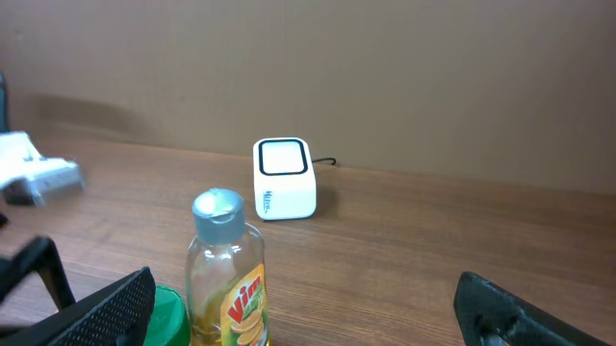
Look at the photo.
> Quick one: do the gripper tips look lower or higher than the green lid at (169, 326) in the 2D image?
Higher.
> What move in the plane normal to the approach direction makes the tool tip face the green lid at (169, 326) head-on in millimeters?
Left: 90 mm; down: 106 mm.
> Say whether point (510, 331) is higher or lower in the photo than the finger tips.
Lower.
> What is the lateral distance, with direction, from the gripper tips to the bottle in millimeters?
Left: 51 mm.
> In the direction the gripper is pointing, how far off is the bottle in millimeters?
84 mm.
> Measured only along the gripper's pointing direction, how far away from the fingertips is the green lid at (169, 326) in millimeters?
71 mm.
